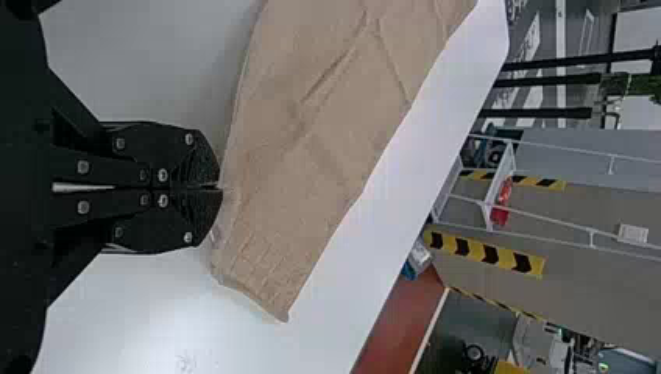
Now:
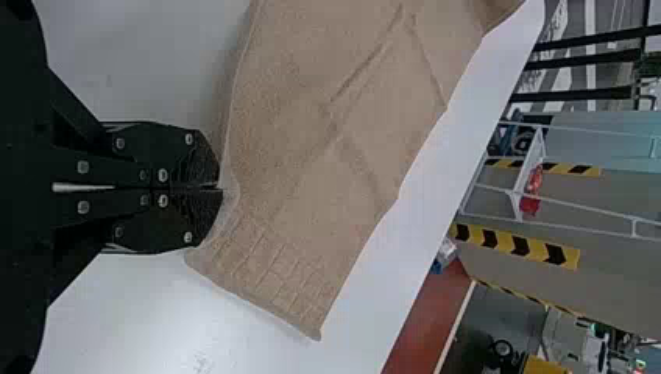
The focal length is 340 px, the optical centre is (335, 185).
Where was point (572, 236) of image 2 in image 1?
[538, 246]
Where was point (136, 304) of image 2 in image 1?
[133, 304]
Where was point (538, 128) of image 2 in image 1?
[509, 143]
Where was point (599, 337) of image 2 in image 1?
[565, 342]
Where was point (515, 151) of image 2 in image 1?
[488, 164]
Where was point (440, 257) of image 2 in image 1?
[414, 264]
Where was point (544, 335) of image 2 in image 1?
[515, 341]
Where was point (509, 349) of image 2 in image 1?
[479, 354]
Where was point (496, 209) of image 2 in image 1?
[469, 219]
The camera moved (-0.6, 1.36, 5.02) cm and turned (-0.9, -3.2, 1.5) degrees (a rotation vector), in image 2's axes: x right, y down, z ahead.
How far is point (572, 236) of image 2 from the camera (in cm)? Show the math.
Match in image 1: (538, 246)
Lens distortion: small
Corrected for the turn = (538, 246) rotated by (0.9, 3.2, -1.5) degrees = (566, 237)
Shift in x = 566 - 572 = -6 px, too small to triangulate
Estimated depth ≈ 196.5 cm
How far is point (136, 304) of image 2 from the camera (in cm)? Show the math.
Match in image 1: (133, 304)
Lens distortion: small
Corrected for the turn = (133, 304) rotated by (0.9, 3.2, -1.5) degrees = (162, 299)
Shift in x = 162 - 136 = 26 px
Pixels from centre = 162 - 335 = -173 px
Depth = (focal length × move right - pixels from centre × move ahead) / shift = (340 × (-0.6) - (-173) × 5.02) / 26 = (-204 - (-868.46)) / 26 = 664.46 / 26 = 25.6 cm
